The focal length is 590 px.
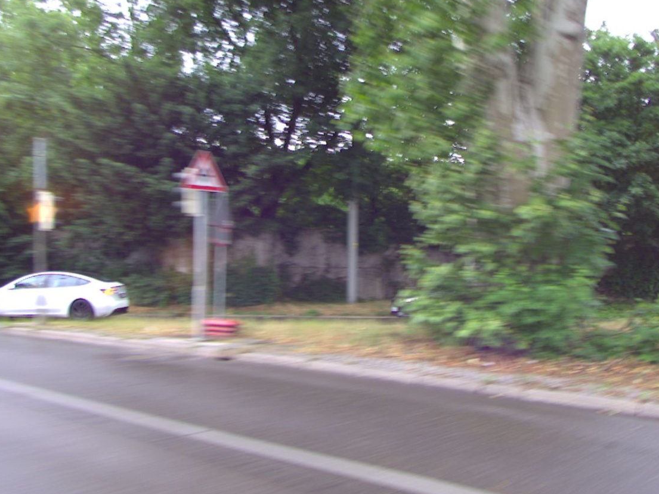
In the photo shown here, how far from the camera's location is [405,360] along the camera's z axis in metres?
8.68

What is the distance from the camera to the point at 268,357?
9.31m

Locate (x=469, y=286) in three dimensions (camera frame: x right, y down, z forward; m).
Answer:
(2.31, 0.63, 9.97)

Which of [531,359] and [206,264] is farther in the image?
[206,264]

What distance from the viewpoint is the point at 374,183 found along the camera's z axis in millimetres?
24929

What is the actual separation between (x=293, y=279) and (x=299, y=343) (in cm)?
1260

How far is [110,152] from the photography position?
19220mm

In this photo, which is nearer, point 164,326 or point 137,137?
point 164,326

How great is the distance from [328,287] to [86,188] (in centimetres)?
982

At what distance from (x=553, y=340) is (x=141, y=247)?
16493 mm

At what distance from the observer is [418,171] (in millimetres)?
9702

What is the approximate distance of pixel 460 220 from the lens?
9.04 metres

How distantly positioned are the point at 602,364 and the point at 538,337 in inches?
42.0

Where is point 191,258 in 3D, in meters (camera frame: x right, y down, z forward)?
(-4.86, 0.40, 20.67)

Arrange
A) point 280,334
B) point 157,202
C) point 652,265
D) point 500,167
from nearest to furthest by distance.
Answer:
point 500,167 < point 280,334 < point 157,202 < point 652,265

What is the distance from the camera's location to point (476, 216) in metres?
9.46

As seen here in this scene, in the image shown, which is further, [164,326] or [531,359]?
[164,326]

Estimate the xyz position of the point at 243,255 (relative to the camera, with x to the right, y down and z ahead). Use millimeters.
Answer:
(-3041, 299, 20632)

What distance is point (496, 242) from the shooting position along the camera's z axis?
9.05 metres

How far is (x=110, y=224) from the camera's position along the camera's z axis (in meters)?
21.4

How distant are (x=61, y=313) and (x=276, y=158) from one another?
835cm

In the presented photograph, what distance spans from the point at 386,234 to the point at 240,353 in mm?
14240

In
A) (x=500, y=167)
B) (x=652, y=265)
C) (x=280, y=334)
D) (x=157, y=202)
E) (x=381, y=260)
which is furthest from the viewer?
(x=652, y=265)
